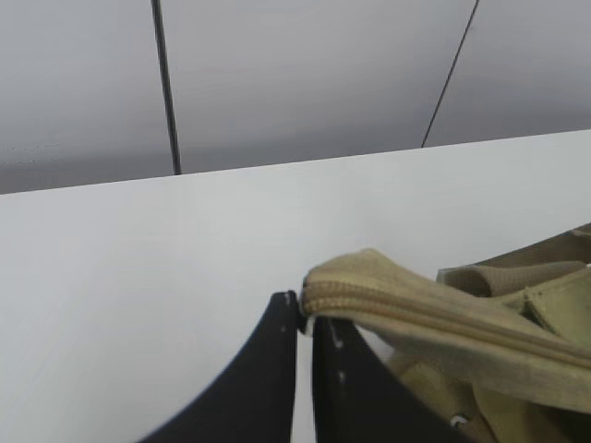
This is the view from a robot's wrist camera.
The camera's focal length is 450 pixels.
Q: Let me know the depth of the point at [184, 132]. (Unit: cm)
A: Approx. 55 cm.
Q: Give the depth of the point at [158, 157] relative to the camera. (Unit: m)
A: Approx. 0.55 m.
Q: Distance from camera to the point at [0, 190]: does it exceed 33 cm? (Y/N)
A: Y.
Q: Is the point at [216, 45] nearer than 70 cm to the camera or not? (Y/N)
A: Y.
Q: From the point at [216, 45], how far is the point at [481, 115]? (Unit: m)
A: Approx. 0.40 m.
